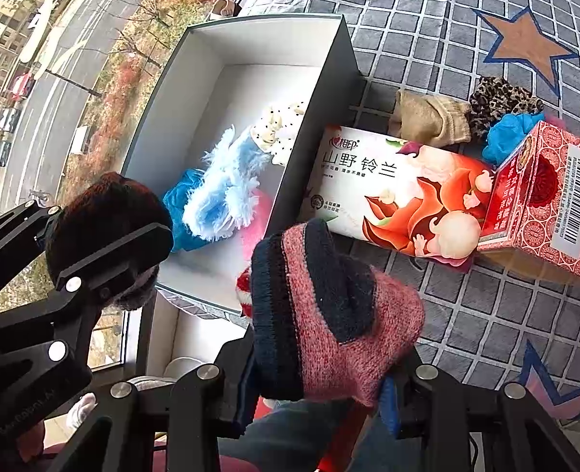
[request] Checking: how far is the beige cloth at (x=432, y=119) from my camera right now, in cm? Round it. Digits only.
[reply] 23
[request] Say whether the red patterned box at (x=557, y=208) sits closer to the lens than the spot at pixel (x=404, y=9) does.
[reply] Yes
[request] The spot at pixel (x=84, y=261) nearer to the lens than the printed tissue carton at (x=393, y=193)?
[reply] Yes
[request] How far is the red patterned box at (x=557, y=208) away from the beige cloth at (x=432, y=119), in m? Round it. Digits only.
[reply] 0.15
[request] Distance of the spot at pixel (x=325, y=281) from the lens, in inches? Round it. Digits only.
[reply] 3
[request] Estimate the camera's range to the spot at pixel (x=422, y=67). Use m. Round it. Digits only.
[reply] 0.28
